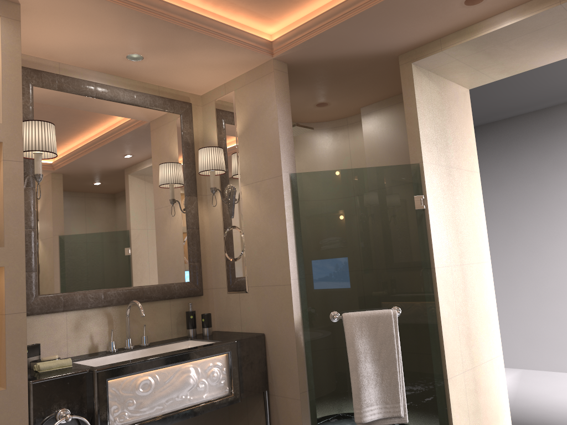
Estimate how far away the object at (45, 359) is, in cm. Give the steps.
Edges: (27, 365), (58, 355)
Real span ≈ 15.6 cm
Span in the image = √((58 − 27)² + (365 − 355)²) = 33 px
Focal length ≈ 490 px
Depth = focal length × real span / span in the image = 490 × 15.6 / 33 = 231.6 cm
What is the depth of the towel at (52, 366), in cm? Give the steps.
Edges: (33, 368), (72, 361)
Real span ≈ 18.3 cm
Span in the image = √((72 − 33)² + (368 − 361)²) = 40 px
Depth = focal length × real span / span in the image = 490 × 18.3 / 40 = 224.2 cm
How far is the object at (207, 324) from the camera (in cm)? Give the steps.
Edges: (206, 313), (207, 336)
Real span ≈ 14.5 cm
Span in the image = √((207 − 206)² + (336 − 313)²) = 23 px
Depth = focal length × real span / span in the image = 490 × 14.5 / 23 = 308.9 cm
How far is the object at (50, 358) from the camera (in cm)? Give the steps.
Edges: (40, 360), (59, 356)
Real span ≈ 9.1 cm
Span in the image = √((59 − 40)² + (360 − 356)²) = 19 px
Depth = focal length × real span / span in the image = 490 × 9.1 / 19 = 234.7 cm
